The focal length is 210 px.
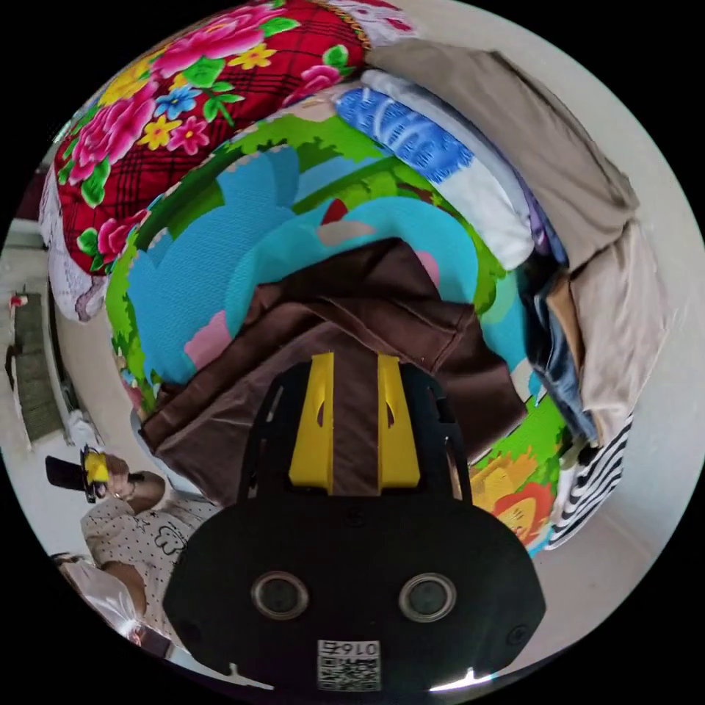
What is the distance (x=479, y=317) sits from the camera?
33.5 cm

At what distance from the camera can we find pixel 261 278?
0.32 m

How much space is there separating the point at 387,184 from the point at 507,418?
49.3 cm

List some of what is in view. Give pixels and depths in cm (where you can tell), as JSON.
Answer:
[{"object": "dark brown long sleeve", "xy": [352, 323], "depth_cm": 30.3}, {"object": "red floral quilt", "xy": [183, 95]}, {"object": "striped garment", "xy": [595, 477]}, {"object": "colourful play mat", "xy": [220, 242], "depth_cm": 30.3}]

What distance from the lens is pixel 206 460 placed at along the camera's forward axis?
0.35 m

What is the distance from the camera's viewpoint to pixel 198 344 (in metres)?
0.33

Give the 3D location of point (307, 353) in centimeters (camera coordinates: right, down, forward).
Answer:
(-7.7, -1.0, 32.2)

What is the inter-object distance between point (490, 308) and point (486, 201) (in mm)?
191

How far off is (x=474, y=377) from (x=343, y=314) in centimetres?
24.7

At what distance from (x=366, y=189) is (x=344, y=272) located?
172 millimetres

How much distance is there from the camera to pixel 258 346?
32.6cm

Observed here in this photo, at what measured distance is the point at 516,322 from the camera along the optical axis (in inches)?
13.21

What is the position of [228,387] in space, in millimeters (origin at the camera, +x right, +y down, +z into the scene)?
(-231, 49, 334)

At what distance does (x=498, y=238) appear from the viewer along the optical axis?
0.901 feet

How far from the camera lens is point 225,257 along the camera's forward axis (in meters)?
0.31
